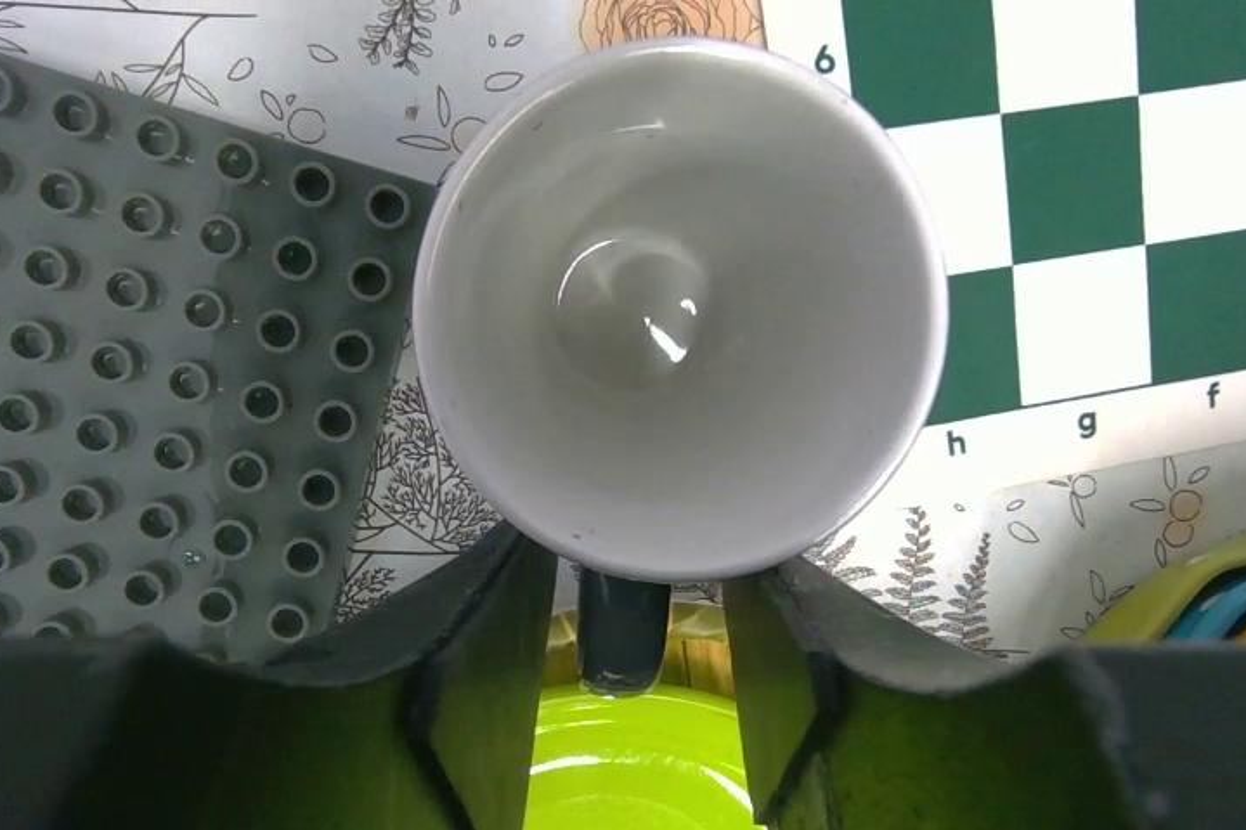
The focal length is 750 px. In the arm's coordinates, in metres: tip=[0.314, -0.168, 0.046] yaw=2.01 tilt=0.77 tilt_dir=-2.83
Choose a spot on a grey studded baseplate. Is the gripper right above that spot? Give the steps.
Grey studded baseplate: pixel (96, 330)
Spot straight below the gripper: (632, 517)
Error right in the image: about -0.113 m
Error up in the image: about 0.038 m
Image right, in the arm's axes = (cos(yaw), sin(yaw)) = (cos(2.01), sin(2.01)) = (-0.425, 0.905)
Image up, in the arm's axes = (-sin(yaw), cos(yaw)) = (-0.905, -0.425)
Move = error right * image right + error up * image up = -0.113 * (-0.425, 0.905) + 0.038 * (-0.905, -0.425) = (0.014, -0.118) m
Target = tip + move = (0.314, -0.168) + (0.014, -0.118) = (0.328, -0.286) m
Length of the move = sqrt(0.014^2 + (-0.118)^2) = 0.119 m
Lined up (within 0.02 m)? 0.119 >= 0.02, so no
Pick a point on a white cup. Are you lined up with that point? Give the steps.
White cup: pixel (678, 304)
Spot straight below the gripper: (632, 517)
Error right in the image: about 0.009 m
Error up in the image: about 0.042 m
Image right, in the arm's axes = (cos(yaw), sin(yaw)) = (cos(2.01), sin(2.01)) = (-0.425, 0.905)
Image up, in the arm's axes = (-sin(yaw), cos(yaw)) = (-0.905, -0.425)
Move = error right * image right + error up * image up = 0.009 * (-0.425, 0.905) + 0.042 * (-0.905, -0.425) = (-0.042, -0.010) m
Target = tip + move = (0.314, -0.168) + (-0.042, -0.010) = (0.272, -0.178) m
Length of the move = sqrt((-0.042)^2 + (-0.010)^2) = 0.043 m
Lined up (within 0.02 m)? 0.043 >= 0.02, so no
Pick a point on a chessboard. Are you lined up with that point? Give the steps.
Chessboard: pixel (1118, 191)
Spot straight below the gripper: (632, 517)
Error right in the image: about 0.128 m
Error up in the image: about 0.073 m
Image right, in the arm's axes = (cos(yaw), sin(yaw)) = (cos(2.01), sin(2.01)) = (-0.425, 0.905)
Image up, in the arm's axes = (-sin(yaw), cos(yaw)) = (-0.905, -0.425)
Move = error right * image right + error up * image up = 0.128 * (-0.425, 0.905) + 0.073 * (-0.905, -0.425) = (-0.120, 0.085) m
Target = tip + move = (0.314, -0.168) + (-0.120, 0.085) = (0.194, -0.083) m
Length of the move = sqrt((-0.120)^2 + 0.085^2) = 0.147 m
Lined up (within 0.02 m)? 0.147 >= 0.02, so no
